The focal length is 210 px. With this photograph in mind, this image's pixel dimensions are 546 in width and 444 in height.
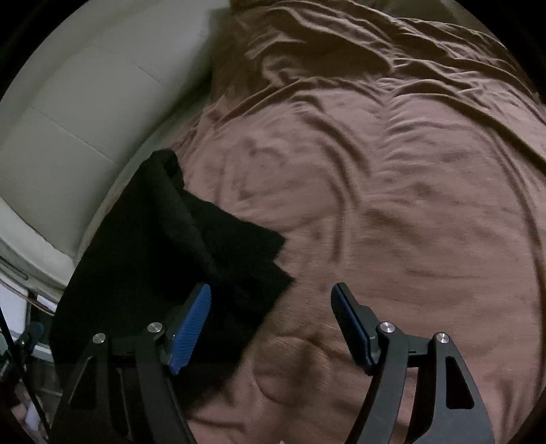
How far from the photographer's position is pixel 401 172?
0.166 metres

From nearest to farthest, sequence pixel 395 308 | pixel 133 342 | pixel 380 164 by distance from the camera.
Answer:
pixel 133 342
pixel 395 308
pixel 380 164

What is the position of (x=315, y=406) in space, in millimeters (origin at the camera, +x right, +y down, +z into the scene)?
(28, 115, 108)

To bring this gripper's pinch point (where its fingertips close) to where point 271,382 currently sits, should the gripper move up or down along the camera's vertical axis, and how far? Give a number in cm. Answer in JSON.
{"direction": "down", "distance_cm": 6.9}

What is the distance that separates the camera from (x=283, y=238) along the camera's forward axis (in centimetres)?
18.9

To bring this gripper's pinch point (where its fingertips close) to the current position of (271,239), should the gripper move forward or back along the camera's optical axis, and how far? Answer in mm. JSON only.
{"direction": "forward", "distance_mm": 63}

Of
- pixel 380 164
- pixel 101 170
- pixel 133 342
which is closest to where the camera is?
pixel 133 342

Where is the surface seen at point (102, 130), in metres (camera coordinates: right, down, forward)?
(-0.396, -0.240, 0.336)

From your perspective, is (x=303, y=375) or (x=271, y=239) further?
(x=271, y=239)

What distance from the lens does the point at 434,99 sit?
17.8 cm

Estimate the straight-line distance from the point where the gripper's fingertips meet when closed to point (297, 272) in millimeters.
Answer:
43

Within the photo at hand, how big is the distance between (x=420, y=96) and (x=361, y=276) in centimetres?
24.9

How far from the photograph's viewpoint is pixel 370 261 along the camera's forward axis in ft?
0.481

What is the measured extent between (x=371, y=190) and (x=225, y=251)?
144mm

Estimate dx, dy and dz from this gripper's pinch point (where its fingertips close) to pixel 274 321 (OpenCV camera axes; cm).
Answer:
(-0.1, 2.9, 2.4)

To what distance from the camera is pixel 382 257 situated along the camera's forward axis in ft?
0.472

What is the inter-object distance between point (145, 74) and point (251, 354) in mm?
625

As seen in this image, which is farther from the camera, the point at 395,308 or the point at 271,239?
the point at 271,239

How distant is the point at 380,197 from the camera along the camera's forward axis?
167 mm

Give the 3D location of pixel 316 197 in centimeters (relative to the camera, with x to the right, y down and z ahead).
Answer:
(4.0, -3.5, 19.7)

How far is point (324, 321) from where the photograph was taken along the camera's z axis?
0.139 m

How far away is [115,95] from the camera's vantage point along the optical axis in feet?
1.074

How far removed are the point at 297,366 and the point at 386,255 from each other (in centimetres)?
10.2

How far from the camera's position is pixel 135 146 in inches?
16.50

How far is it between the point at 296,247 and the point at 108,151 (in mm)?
492

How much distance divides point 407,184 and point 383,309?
0.110 m

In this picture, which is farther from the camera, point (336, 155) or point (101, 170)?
point (101, 170)
